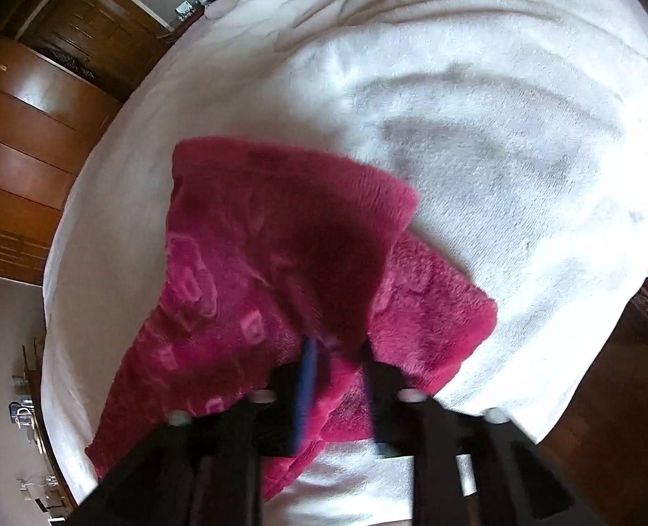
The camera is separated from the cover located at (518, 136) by 12.5 cm.
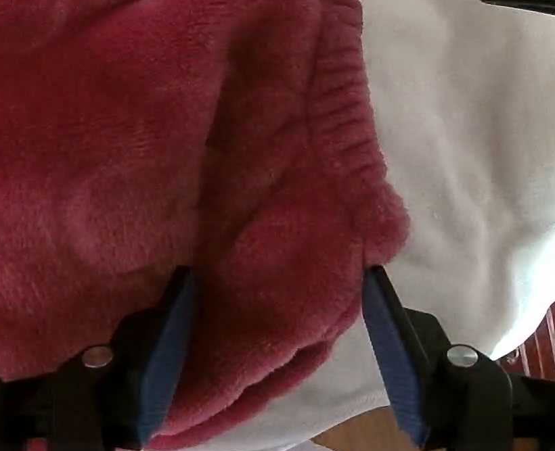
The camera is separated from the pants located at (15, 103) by 10.3 cm.
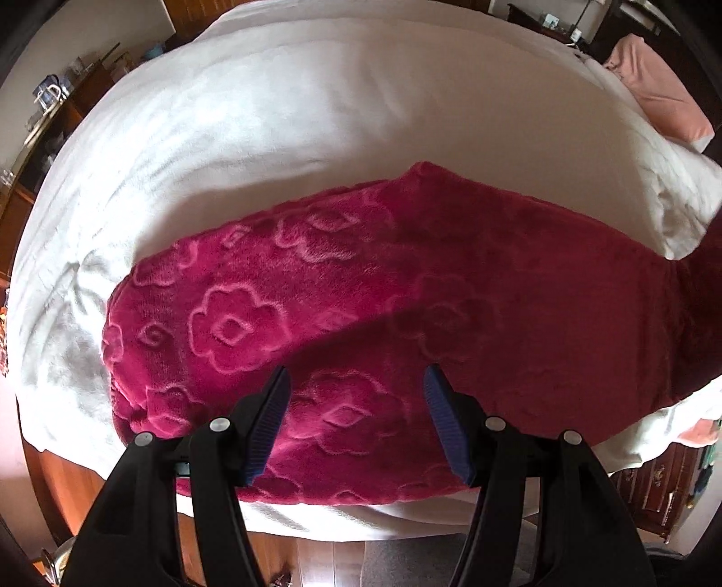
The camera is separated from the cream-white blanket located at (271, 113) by 27.5 cm.
